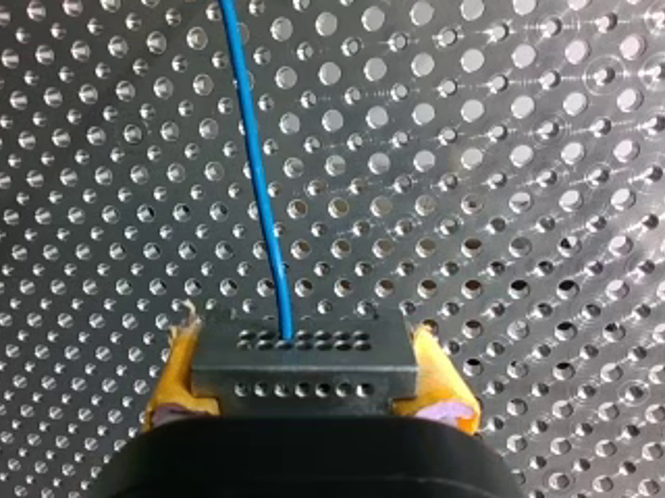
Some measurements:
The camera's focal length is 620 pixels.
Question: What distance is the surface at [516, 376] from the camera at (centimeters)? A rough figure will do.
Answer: Approximately 30 centimeters.

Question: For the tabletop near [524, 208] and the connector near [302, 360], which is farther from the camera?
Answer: The tabletop.

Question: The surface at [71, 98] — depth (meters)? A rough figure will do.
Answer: Approximately 0.30 meters.

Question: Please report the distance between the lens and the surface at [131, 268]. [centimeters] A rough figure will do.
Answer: Approximately 33 centimeters.

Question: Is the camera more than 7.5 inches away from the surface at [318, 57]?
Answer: Yes.

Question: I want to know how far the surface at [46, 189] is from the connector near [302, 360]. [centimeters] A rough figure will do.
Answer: Approximately 26 centimeters.

